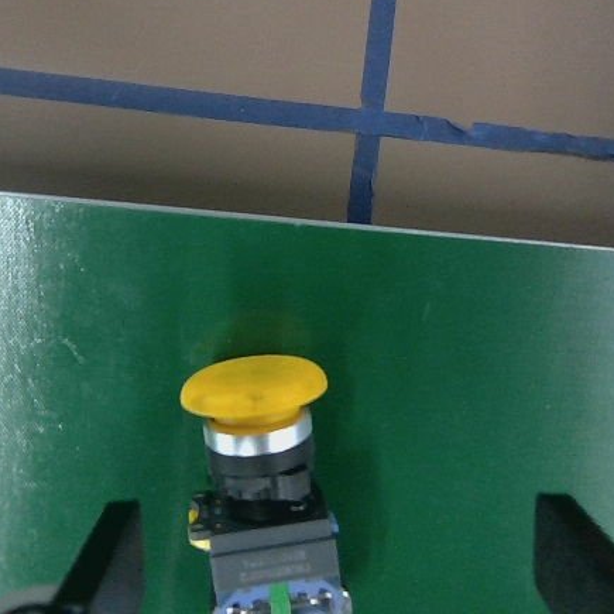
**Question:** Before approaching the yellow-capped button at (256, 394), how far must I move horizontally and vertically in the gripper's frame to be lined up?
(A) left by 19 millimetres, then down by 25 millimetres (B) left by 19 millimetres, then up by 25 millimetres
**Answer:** B

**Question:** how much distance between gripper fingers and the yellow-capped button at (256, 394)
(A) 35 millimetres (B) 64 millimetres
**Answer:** A

